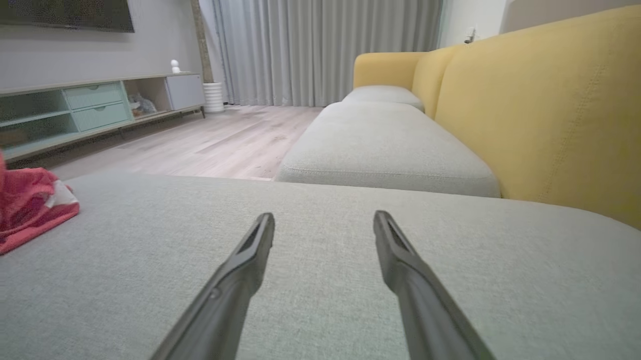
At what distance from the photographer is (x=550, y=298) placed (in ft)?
0.700

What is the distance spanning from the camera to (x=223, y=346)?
0.062 meters

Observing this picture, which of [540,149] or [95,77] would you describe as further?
[95,77]

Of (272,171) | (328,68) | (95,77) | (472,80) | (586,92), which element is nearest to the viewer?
(586,92)

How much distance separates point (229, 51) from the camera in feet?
11.508

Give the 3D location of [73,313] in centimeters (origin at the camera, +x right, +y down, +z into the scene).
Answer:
(-21.4, 9.8, 20.3)

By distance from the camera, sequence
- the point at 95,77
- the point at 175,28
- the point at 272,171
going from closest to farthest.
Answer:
the point at 272,171 → the point at 95,77 → the point at 175,28

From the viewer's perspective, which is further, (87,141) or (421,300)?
(87,141)

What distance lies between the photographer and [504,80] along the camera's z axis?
26.07 inches

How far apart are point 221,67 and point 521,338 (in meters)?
4.290

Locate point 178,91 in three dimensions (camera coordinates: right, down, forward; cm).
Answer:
(-144.6, -110.1, 247.0)

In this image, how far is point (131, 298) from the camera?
0.215 metres

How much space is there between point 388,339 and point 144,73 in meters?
3.208

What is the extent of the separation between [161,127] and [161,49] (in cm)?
85.7

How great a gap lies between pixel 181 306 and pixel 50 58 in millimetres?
2622

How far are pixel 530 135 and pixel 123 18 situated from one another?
3.053m

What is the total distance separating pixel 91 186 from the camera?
17.47 inches

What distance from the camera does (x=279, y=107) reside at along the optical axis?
3586 millimetres

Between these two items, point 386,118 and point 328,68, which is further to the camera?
point 328,68

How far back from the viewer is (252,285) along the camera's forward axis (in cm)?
8.5

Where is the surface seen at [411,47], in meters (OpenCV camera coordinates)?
(1.135, -1.917, 3.058)

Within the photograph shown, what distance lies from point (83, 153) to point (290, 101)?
254.3 centimetres

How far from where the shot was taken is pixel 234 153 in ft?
5.807
